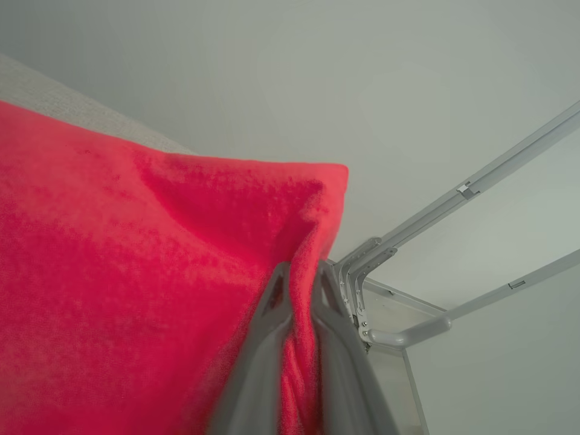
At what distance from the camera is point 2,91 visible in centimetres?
23.8

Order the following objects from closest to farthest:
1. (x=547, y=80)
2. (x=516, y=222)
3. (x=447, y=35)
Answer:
(x=447, y=35) < (x=547, y=80) < (x=516, y=222)

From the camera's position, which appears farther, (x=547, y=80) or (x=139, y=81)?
(x=547, y=80)

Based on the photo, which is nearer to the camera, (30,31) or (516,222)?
(30,31)

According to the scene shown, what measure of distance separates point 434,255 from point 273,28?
738mm

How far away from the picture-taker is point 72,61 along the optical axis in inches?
19.35

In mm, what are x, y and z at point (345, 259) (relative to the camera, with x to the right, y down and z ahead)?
(164, 126, 885)

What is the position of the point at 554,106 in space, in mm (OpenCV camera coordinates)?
(562, -237, 623)

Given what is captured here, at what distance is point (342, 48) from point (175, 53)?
27.7 cm

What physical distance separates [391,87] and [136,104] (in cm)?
46.8

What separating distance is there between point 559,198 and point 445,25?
1.824ft

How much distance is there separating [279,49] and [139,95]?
255mm

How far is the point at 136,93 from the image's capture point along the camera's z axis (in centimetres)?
53.6

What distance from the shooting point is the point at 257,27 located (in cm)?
49.0

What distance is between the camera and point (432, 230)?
81.2 centimetres

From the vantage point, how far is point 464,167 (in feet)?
2.34

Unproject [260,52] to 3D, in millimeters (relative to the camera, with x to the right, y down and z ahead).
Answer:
(-50, -274, 515)

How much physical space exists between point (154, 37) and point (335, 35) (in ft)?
0.94

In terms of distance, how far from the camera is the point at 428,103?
599mm

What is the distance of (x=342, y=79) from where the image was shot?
21.85 inches

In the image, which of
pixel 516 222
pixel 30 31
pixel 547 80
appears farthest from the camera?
pixel 516 222

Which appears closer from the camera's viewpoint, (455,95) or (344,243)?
(455,95)

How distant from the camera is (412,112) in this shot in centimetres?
61.0
